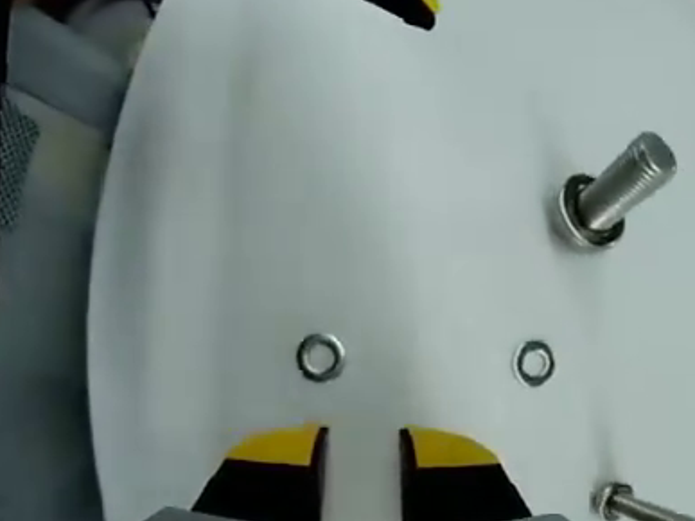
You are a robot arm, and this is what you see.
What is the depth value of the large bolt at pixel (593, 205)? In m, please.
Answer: About 0.129 meters.
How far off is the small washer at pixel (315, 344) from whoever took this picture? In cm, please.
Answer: It's 14.8 centimeters away.
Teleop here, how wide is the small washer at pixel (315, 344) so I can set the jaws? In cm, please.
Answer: About 1.9 centimeters across.
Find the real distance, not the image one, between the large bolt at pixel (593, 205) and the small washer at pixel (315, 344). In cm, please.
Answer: That's roughly 12.6 centimeters.
